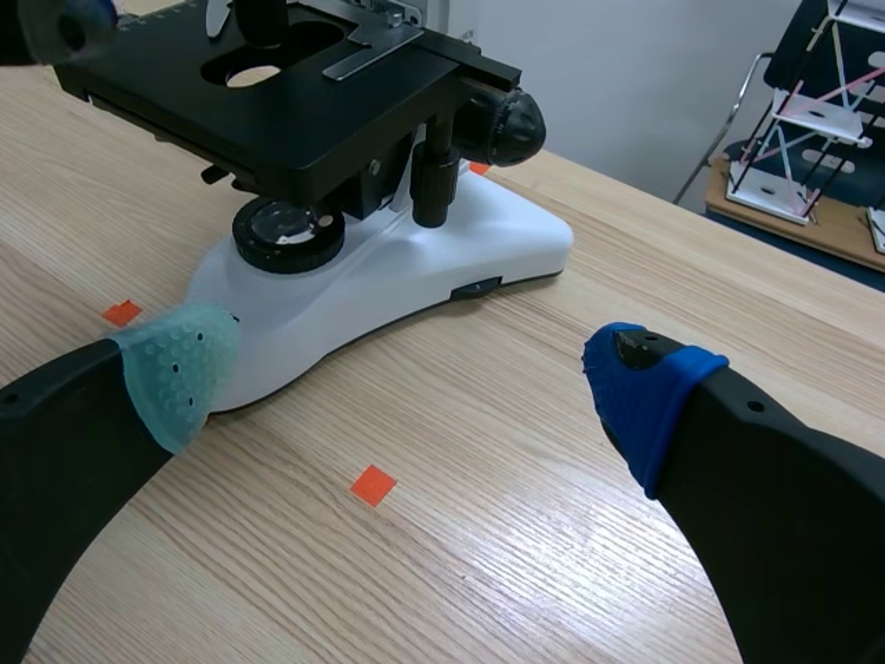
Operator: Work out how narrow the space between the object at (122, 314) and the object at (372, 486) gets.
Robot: ~197 mm
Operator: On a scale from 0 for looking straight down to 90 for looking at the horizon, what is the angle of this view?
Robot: ~39°
